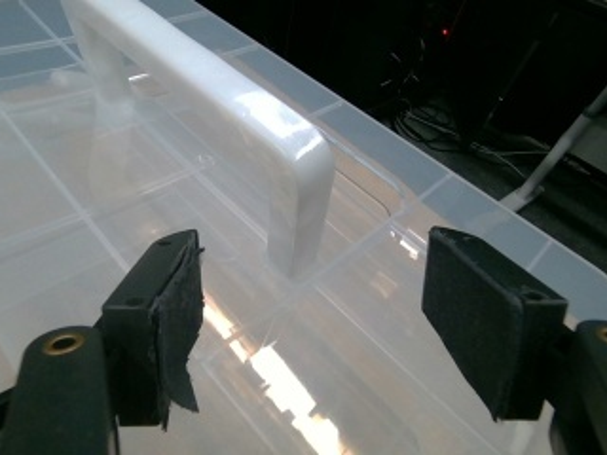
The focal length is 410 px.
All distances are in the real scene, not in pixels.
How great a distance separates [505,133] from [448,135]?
0.290 meters

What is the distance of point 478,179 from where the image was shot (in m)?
1.644

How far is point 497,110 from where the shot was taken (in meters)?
1.862

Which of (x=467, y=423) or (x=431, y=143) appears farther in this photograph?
(x=431, y=143)

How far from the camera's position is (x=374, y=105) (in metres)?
1.672

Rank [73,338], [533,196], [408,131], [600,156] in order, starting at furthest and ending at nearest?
[408,131], [533,196], [600,156], [73,338]

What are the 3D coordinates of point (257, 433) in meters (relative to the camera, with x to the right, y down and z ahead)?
(-0.029, 0.128, 0.254)

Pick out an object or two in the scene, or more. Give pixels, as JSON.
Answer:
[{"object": "white plastic carry handle", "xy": [228, 114]}]

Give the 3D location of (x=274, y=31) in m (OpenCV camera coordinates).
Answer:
(-0.104, -0.688, 1.436)

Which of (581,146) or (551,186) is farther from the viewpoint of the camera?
(551,186)

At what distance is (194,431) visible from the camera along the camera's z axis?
0.247 m

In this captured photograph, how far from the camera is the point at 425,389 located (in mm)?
295

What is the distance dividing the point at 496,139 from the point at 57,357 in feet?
6.688

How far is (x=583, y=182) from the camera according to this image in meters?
1.785

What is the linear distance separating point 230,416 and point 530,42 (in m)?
1.782

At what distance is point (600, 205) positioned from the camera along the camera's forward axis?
5.565ft

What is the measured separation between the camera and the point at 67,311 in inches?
10.40

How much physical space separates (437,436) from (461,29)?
183.1cm
